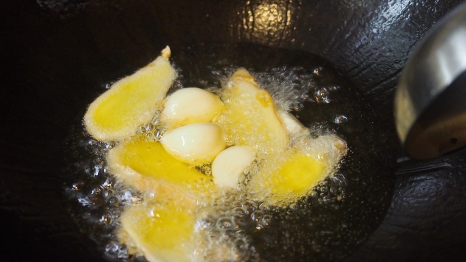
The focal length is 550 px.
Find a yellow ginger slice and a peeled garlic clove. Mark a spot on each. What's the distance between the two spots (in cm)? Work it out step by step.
Yellow ginger slice: pixel (157, 171), depth ≈ 23.6 cm
Peeled garlic clove: pixel (195, 142), depth ≈ 23.6 cm
Gap in the image plane ≈ 2.0 cm
Depth gap = 23.6 - 23.6 = 0.0 cm
Total distance = √(gap in the image plane² + depth gap²) = √(2.0² + 0.0²) = 2.0 cm
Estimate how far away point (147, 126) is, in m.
0.251
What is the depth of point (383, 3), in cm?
28.2
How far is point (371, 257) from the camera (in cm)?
22.5
